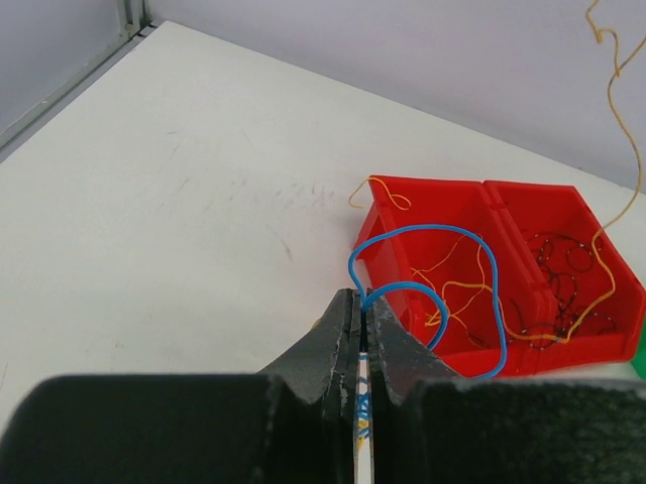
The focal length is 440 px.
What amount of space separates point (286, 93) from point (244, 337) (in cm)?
34.8

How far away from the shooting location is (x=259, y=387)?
1.33 inches

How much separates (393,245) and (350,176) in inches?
6.90

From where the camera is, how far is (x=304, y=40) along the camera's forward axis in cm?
60.9

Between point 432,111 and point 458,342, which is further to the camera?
point 432,111

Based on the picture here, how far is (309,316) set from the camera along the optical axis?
377 millimetres

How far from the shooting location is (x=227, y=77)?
572 mm

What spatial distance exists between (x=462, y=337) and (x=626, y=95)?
1.401ft

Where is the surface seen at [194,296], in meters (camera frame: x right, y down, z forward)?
(-0.103, 0.045, 0.368)

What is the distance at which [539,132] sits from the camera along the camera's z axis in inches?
24.10

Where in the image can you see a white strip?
[361,429]

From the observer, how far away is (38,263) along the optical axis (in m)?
0.36

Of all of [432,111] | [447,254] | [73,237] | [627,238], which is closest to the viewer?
[73,237]

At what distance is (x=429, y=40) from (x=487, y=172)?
189 mm

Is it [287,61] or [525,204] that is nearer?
[525,204]

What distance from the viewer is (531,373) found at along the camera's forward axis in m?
0.35

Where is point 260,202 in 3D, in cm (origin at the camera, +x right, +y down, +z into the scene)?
(-6.1, -4.0, 44.7)

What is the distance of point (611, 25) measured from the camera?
1.616 ft
